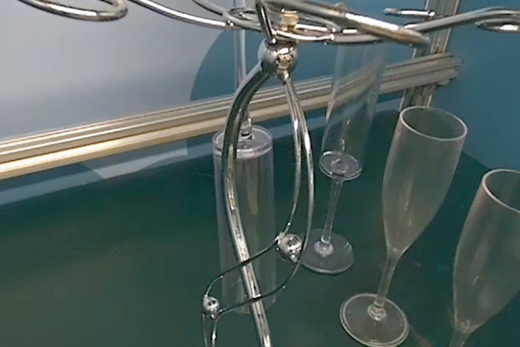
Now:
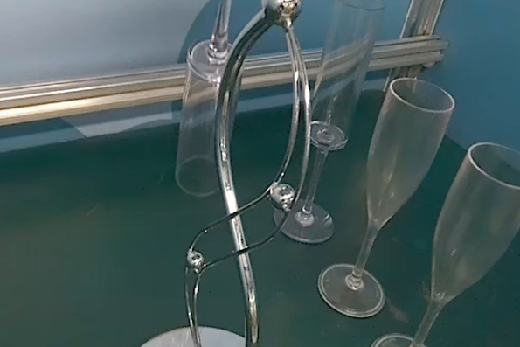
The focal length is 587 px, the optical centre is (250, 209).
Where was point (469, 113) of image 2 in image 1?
[486, 132]
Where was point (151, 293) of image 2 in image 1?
[171, 334]
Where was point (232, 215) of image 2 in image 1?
[244, 262]
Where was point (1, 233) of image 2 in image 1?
[22, 282]
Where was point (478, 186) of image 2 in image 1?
[495, 215]
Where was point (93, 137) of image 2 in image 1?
[111, 178]
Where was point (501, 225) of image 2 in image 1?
out of view
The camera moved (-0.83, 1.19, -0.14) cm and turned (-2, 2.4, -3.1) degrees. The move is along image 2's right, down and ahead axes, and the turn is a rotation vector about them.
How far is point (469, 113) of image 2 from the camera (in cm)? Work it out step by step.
Match in image 1: (486, 132)
Lens distortion: small, but non-square pixels can throw off triangulation
Estimated depth ≈ 88.7 cm
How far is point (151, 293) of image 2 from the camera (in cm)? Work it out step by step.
Match in image 1: (171, 334)
Lens distortion: small, but non-square pixels can throw off triangulation
Estimated depth ≈ 53.7 cm
